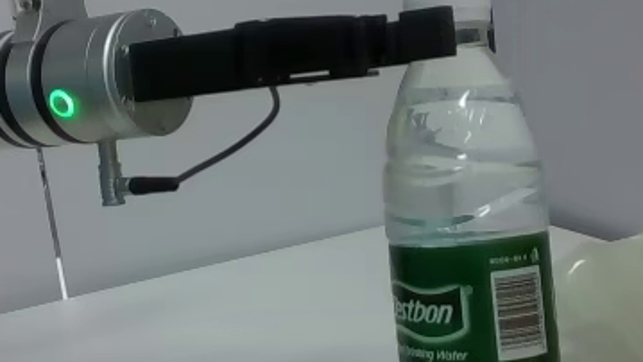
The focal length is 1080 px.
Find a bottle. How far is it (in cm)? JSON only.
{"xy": [468, 221], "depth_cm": 38.0}
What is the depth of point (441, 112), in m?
0.39
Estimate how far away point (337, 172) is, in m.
0.96
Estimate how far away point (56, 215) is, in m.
0.89
